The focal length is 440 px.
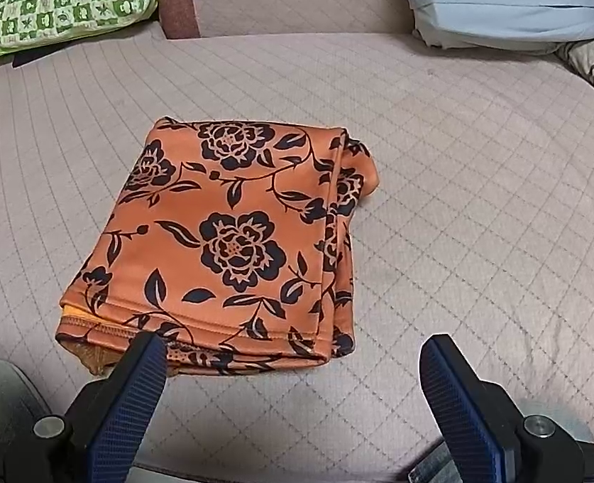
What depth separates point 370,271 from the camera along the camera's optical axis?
0.407 m

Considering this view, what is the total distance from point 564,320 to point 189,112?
537mm

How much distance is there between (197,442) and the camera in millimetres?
332

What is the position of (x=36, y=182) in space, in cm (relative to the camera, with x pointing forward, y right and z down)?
(52.6, -35.9, -7.8)

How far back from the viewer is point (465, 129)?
20.89 inches

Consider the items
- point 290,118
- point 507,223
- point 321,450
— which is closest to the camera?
point 321,450

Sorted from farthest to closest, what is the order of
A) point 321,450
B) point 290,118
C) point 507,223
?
point 290,118
point 507,223
point 321,450

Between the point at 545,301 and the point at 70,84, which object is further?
the point at 70,84

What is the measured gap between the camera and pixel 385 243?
427 millimetres

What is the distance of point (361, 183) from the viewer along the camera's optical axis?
1.331ft

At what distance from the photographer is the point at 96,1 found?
704 millimetres

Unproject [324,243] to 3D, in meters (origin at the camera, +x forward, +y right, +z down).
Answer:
(0.359, 0.023, 0.002)

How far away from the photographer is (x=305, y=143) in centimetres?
42.3

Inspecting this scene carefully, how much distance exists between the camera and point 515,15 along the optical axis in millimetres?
574

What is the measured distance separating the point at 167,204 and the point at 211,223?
0.053 m

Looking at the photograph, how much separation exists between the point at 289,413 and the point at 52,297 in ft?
0.890

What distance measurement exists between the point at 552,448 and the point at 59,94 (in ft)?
2.713

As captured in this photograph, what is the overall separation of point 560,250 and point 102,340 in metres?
0.440

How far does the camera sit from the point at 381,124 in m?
0.547

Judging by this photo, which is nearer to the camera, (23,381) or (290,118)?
(23,381)

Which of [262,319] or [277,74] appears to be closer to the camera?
[262,319]

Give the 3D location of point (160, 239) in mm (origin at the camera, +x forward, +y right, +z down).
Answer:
(376, -121, -1)

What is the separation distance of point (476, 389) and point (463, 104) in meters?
0.554
